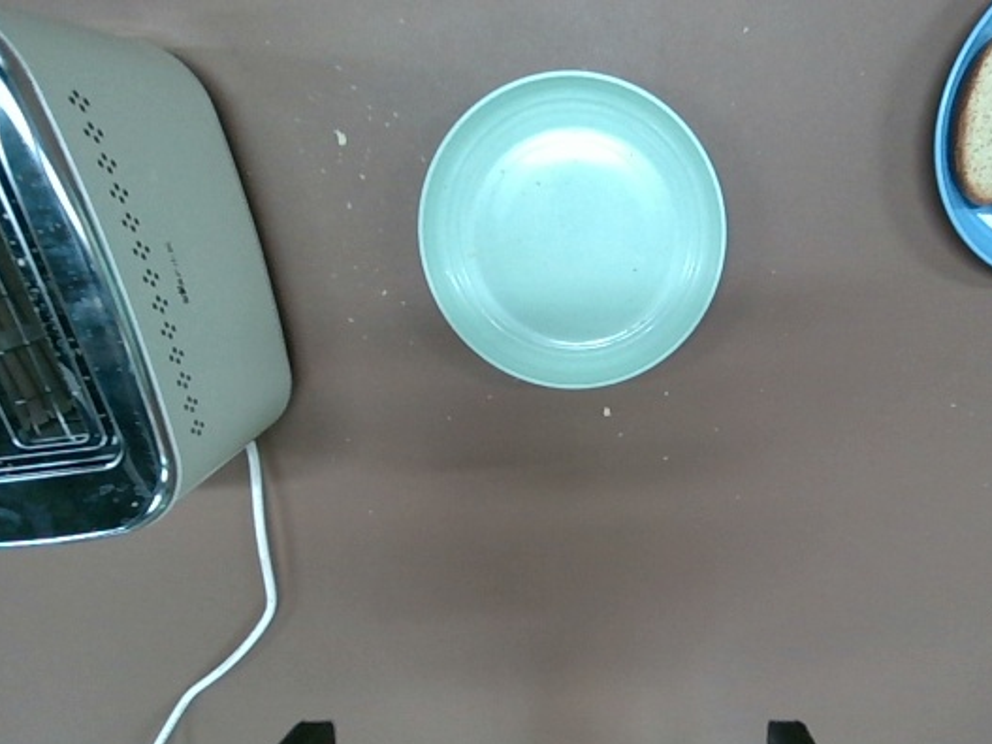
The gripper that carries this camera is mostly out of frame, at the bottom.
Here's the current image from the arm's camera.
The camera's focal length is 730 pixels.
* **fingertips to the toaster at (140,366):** 30 cm
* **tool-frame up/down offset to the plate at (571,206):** up: 20 cm
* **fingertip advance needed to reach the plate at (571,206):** 34 cm
